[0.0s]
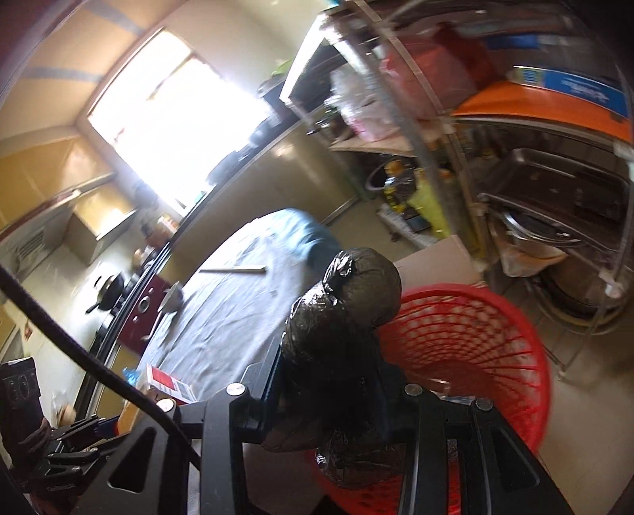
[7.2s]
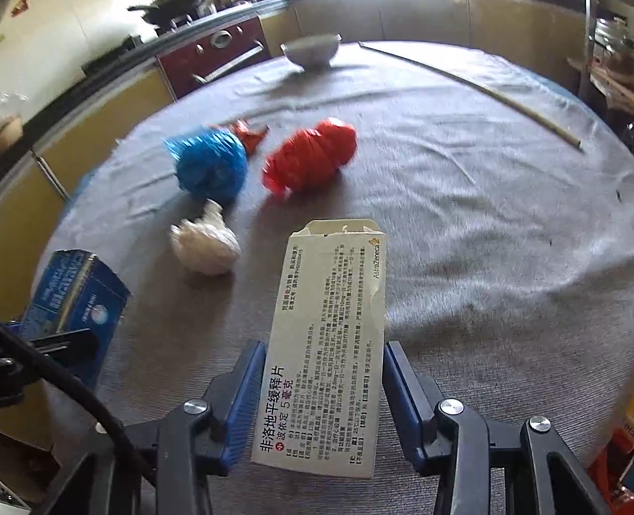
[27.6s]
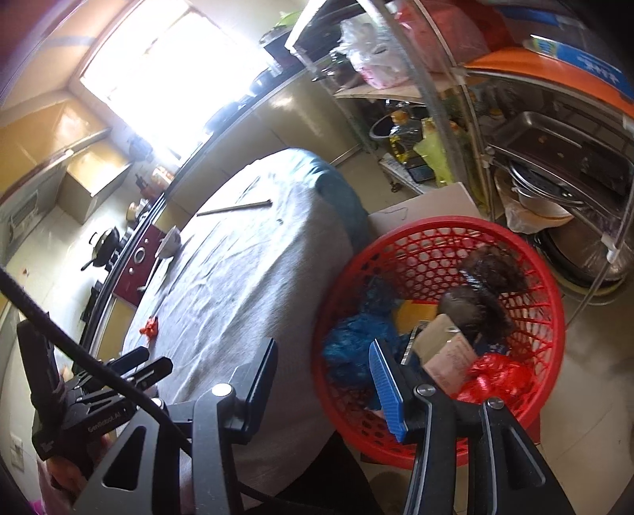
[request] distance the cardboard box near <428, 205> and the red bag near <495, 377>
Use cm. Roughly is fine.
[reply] ~34 centimetres
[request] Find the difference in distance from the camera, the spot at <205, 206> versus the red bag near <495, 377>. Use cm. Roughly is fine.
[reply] ~59 centimetres
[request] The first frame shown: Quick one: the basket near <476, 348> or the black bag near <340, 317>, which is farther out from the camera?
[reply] the basket
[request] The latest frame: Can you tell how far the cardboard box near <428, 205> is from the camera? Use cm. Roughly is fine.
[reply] ~41 centimetres
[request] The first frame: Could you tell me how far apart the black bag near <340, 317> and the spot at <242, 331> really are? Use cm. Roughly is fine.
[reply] ~28 centimetres
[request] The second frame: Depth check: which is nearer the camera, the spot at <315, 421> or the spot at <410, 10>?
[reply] the spot at <315, 421>
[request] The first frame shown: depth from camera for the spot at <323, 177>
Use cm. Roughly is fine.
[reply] ~153 centimetres
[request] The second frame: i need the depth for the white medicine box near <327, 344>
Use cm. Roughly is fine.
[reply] ~11 centimetres
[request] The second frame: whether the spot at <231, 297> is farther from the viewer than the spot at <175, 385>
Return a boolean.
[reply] true
